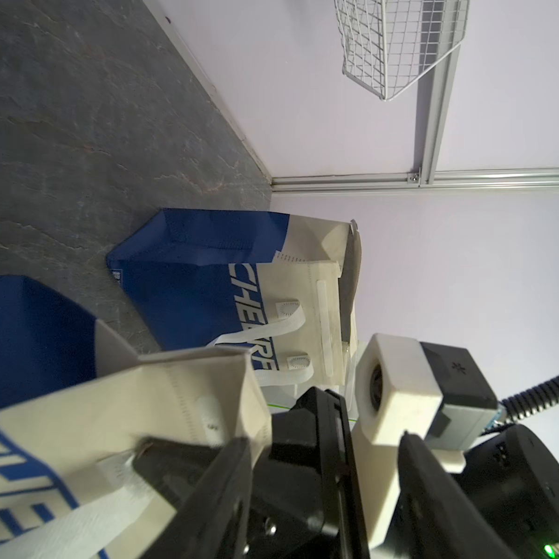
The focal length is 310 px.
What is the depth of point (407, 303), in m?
0.740
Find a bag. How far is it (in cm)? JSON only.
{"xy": [242, 278], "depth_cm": 32.2}
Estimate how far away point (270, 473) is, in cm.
11.5
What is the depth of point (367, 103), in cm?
58.3
